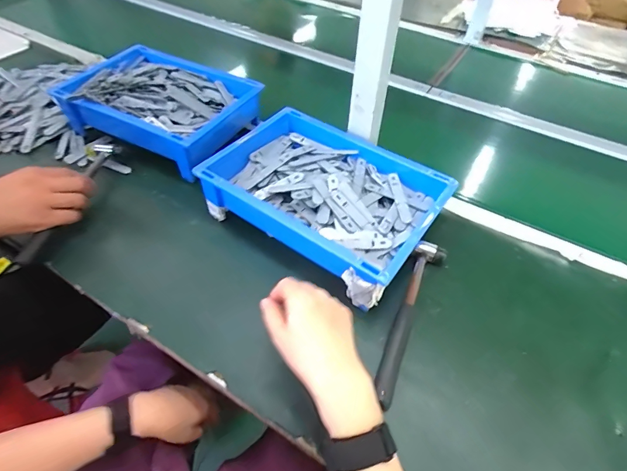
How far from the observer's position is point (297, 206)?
0.53 metres

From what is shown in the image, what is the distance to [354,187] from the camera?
0.53 m

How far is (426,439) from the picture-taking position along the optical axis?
1.269 feet

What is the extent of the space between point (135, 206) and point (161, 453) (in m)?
0.35

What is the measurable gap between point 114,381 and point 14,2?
3.833 feet

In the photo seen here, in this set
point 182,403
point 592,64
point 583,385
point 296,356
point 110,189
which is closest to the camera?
point 296,356

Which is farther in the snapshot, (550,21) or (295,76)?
(295,76)

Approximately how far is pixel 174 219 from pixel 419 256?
368mm

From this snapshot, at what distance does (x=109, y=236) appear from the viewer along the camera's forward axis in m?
0.56

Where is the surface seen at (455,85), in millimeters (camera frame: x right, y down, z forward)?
(420, -443, 1113)

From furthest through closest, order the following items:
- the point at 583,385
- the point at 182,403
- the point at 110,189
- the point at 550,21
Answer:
the point at 550,21 → the point at 110,189 → the point at 182,403 → the point at 583,385

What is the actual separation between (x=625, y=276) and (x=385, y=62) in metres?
0.45

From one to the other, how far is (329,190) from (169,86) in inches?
15.32

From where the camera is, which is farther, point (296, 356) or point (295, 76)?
point (295, 76)

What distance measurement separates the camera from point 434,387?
419 mm

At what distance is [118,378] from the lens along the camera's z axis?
0.58m

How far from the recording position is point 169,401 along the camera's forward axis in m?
0.48

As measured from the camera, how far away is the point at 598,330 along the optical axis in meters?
0.47

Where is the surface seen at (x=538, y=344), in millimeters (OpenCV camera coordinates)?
(275, 133, 459)

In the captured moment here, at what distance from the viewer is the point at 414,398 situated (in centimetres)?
41.3

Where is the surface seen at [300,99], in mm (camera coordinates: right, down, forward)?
(-59, -623, 1728)

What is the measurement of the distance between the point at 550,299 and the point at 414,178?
248 millimetres

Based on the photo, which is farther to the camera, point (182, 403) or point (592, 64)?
point (592, 64)
